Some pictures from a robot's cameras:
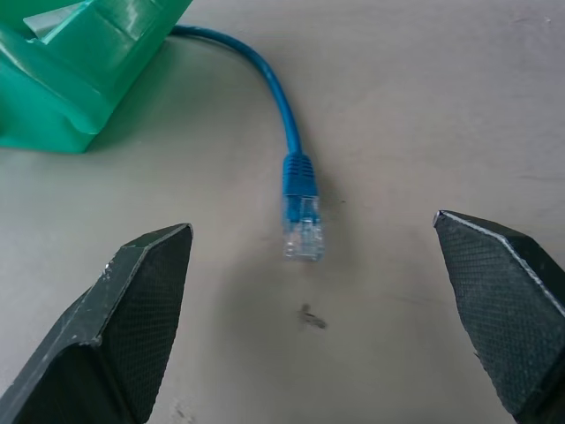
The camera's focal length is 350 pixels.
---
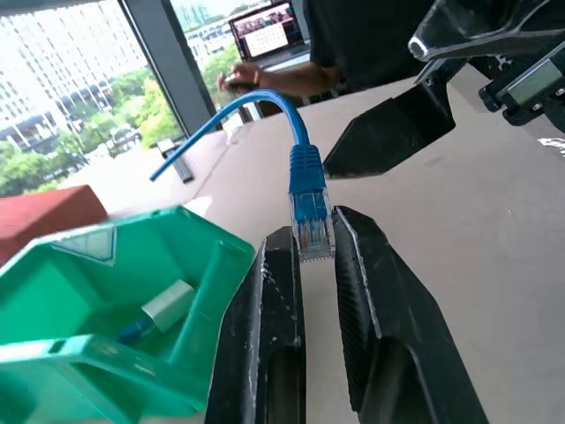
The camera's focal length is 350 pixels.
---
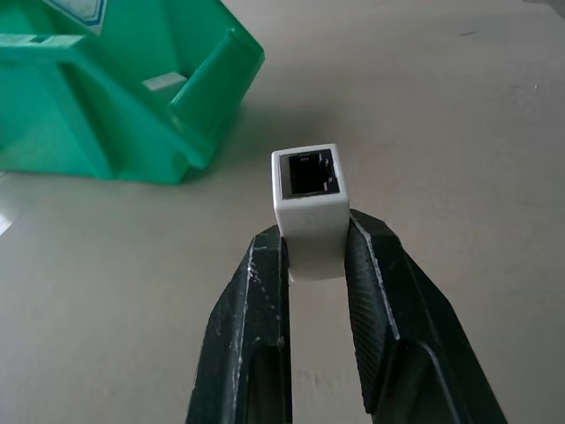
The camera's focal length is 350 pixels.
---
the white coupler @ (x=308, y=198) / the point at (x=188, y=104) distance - 4.3 in.
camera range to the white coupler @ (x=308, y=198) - 3.2 in.
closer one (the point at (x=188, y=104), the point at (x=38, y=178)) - The point at (x=188, y=104).
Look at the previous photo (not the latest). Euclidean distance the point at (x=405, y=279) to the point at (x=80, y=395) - 7.4 in.
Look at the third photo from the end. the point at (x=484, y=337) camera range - 3.0 in.
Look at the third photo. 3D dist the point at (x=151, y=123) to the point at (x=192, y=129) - 0.7 in.
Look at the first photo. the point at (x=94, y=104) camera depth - 4.8 in.
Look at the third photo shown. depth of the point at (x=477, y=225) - 5.7 in.
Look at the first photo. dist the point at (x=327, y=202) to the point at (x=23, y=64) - 4.1 in.
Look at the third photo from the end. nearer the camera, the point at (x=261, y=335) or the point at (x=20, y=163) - The point at (x=261, y=335).
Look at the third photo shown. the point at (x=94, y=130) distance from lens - 6.2 in.
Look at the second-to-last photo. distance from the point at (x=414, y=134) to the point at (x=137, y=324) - 8.9 in.
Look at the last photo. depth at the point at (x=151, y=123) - 5.9 in.
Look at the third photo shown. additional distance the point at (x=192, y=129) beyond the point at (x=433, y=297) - 3.8 in.
